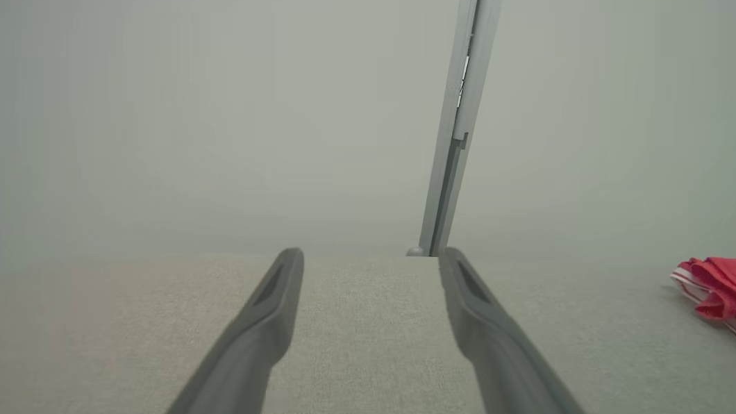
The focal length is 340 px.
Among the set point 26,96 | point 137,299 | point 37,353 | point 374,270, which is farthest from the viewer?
point 26,96

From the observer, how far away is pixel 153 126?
0.61m

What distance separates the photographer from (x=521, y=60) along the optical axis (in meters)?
0.65

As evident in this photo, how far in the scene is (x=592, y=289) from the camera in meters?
0.40

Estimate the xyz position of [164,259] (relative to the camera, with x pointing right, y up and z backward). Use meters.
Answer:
(-0.241, -0.063, -0.403)

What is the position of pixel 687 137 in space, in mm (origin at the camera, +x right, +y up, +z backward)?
(718, 159, -733)

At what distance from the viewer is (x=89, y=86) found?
57.6 cm

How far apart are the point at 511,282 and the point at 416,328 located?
15.9 cm

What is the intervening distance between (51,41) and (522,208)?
91.6 cm

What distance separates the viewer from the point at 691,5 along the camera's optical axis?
0.64 meters

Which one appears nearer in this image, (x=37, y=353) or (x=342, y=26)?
(x=37, y=353)

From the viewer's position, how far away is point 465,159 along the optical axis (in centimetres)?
70.9

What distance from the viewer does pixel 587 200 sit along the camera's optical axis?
0.76 metres

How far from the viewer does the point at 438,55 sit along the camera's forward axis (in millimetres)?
633

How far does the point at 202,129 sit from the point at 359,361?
1.743 feet

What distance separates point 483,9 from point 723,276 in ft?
1.80

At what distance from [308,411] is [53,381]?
0.18m

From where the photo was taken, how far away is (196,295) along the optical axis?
0.34m

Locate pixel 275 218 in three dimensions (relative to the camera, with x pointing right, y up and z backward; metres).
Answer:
(-0.188, -0.024, -0.697)

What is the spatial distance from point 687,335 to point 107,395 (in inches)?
20.57

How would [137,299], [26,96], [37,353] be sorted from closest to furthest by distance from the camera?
[37,353], [137,299], [26,96]

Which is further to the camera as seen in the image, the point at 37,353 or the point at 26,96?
the point at 26,96

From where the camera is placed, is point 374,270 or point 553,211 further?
point 553,211
